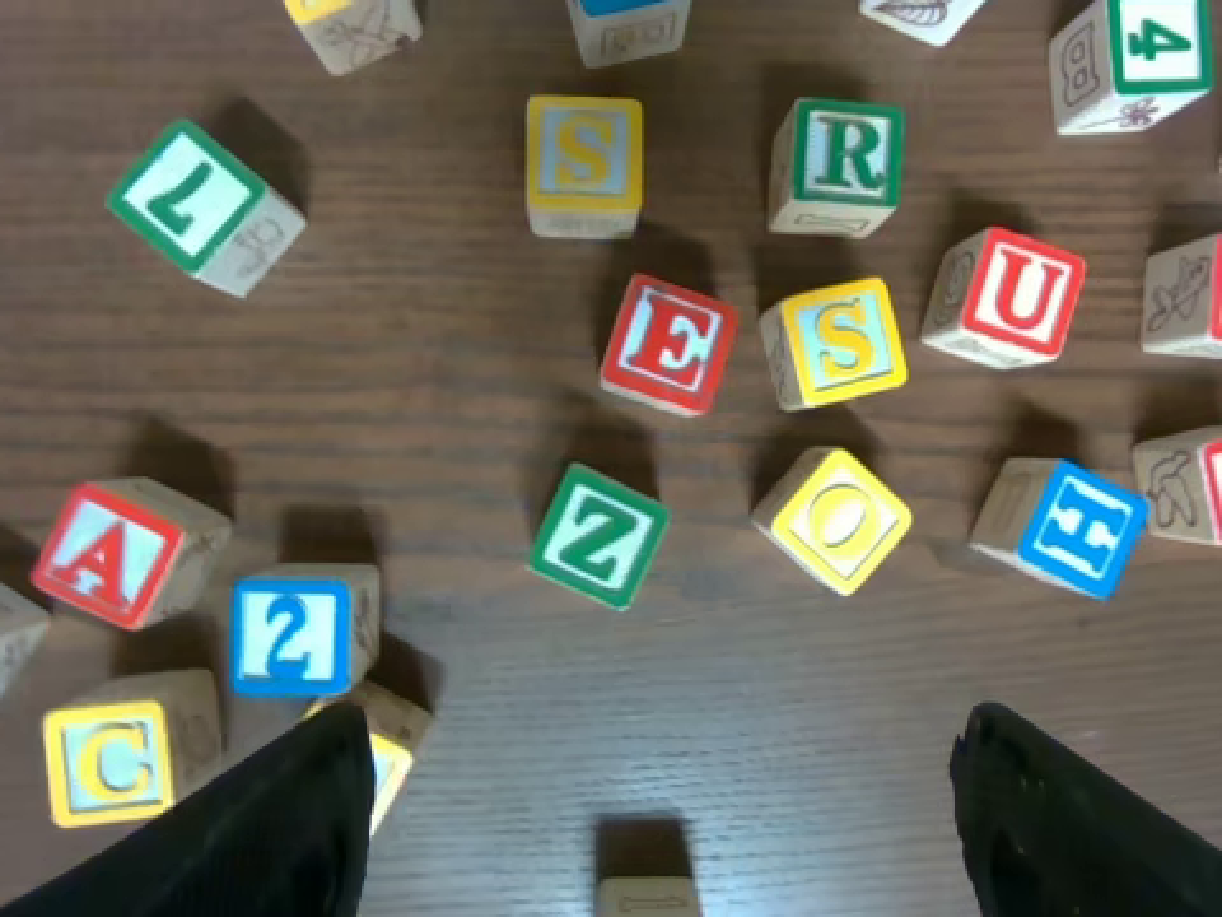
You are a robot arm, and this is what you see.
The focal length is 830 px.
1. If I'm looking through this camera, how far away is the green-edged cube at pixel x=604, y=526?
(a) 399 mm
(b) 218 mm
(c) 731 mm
b
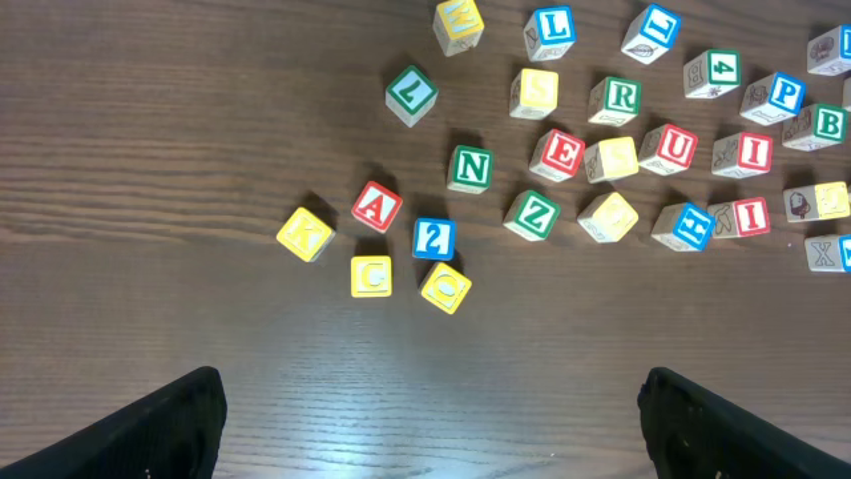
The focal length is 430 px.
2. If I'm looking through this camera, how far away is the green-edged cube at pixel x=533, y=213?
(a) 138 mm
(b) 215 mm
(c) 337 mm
c
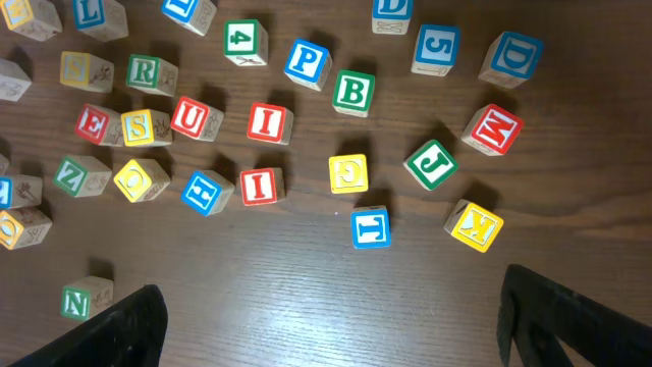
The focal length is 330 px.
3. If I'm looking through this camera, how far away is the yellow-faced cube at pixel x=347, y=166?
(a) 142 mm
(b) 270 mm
b
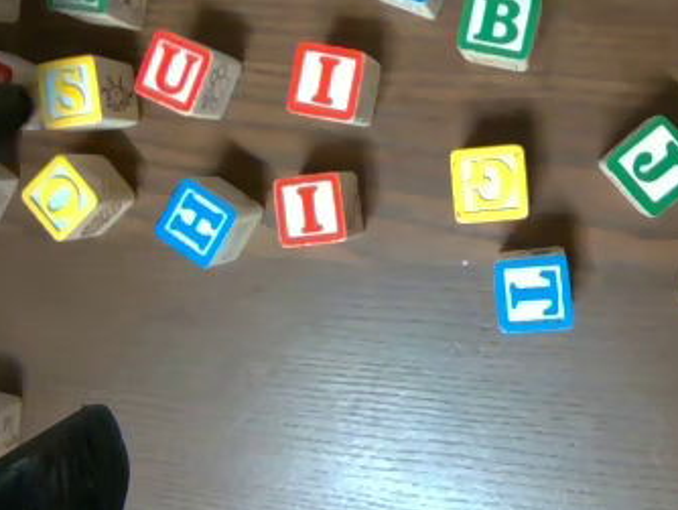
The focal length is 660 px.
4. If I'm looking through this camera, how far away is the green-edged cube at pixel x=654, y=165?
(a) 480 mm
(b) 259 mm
b
